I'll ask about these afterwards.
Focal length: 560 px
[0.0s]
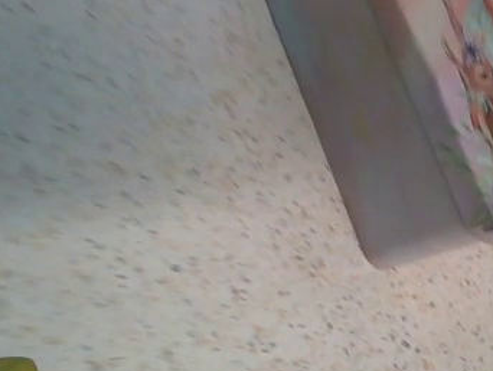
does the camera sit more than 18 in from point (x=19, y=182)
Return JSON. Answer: {"result": false}
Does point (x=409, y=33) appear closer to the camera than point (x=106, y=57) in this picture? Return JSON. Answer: {"result": true}
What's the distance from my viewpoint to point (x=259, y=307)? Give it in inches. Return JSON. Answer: {"result_in": 9.8}
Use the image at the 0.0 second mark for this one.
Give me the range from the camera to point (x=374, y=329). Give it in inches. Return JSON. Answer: {"result_in": 10.6}
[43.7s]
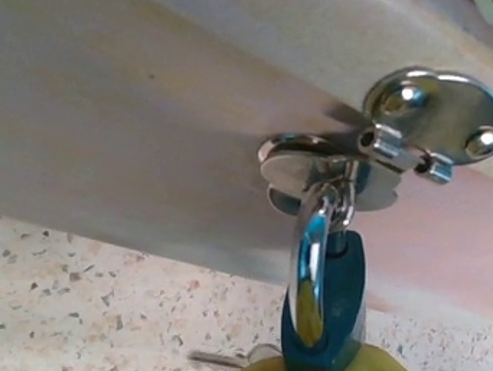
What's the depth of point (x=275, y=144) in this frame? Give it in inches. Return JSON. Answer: {"result_in": 3.1}
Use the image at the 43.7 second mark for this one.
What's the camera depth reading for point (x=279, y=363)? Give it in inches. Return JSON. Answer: {"result_in": 3.4}
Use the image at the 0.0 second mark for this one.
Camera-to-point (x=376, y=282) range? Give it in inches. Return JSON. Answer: {"result_in": 10.9}
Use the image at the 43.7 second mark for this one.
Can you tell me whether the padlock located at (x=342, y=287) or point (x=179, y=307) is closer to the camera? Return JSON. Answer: {"result": "padlock located at (x=342, y=287)"}
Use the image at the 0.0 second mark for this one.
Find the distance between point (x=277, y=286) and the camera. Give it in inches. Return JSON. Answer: {"result_in": 10.0}
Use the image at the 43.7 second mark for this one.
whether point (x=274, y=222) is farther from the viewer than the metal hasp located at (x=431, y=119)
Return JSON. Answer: {"result": true}
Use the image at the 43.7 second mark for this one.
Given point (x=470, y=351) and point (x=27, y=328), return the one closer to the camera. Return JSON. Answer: {"result": "point (x=27, y=328)"}
